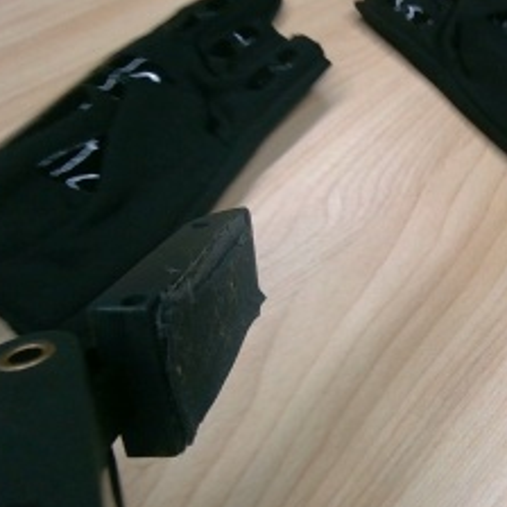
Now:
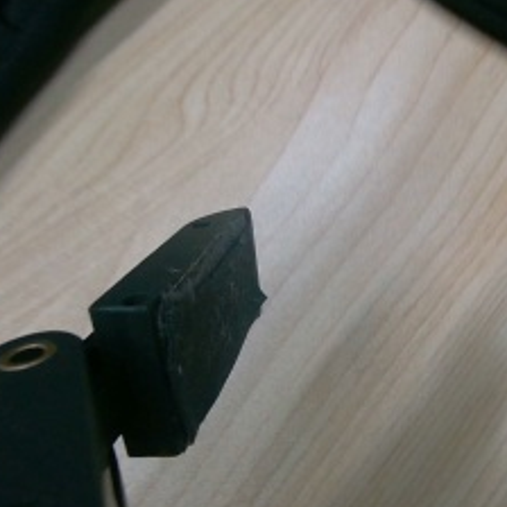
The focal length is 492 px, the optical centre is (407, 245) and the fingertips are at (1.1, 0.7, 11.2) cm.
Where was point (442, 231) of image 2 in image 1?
[497, 310]
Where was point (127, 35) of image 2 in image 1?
[288, 148]
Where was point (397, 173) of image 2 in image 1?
[469, 267]
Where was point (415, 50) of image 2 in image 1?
[482, 180]
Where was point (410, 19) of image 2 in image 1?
[479, 156]
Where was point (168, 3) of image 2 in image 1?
[315, 127]
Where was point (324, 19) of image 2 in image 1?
[422, 150]
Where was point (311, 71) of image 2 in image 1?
[413, 187]
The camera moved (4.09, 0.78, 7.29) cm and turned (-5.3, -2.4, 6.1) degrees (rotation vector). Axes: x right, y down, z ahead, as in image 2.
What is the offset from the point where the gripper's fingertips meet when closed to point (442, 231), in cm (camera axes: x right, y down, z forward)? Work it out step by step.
Same point in image 1: (497, 310)
Lens distortion: small
With the camera's turn undone = (497, 310) rotated by (5.3, 2.4, -6.1) degrees = (522, 254)
Parallax in x = 522 - 442 = 80 px
Pixels from centre = 522 - 407 = 115 px
Depth = (focal length · move right - pixels from centre · move ahead) / parallax = (492 · 4.09 - 115 · 7.29) / 80 = (2012.28 - 838.35) / 80 = 1173.93 / 80 = 14.7 cm
Right of the camera = (x - centre x) · depth / focal length = (442 - 407) · 14.7 / 492 = 1.0 cm
Down from the camera = (y - centre y) · depth / focal length = (231 - 245) · 14.7 / 492 = -0.4 cm
Offset = (right, down, depth) - fingertips = (1.0, -0.4, 14.7) - (1.1, 0.7, 11.2) = (-0.1, -1.1, 3.5) cm
Between the fingers? no
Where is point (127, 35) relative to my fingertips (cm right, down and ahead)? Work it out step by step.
Same point in image 1: (288, 148)
Lens distortion: small
With the camera's turn undone = (288, 148) rotated by (5.3, 2.4, -6.1) degrees = (295, 113)
Parallax in x = 295 - 127 = 168 px
Pixels from centre = 295 - 407 = -112 px
Depth = (focal length · move right - pixels from centre · move ahead) / parallax = (492 · 4.09 - (-112) · 7.29) / 168 = (2012.28 - (-816.48)) / 168 = 2828.76 / 168 = 16.8 cm
Right of the camera ≈ -9.7 cm
Down from the camera ≈ -7.3 cm
Offset = (right, down, depth) - fingertips = (-9.7, -7.3, 16.8) - (1.1, 0.7, 11.2) = (-10.8, -8.0, 5.6) cm
Between the fingers? no
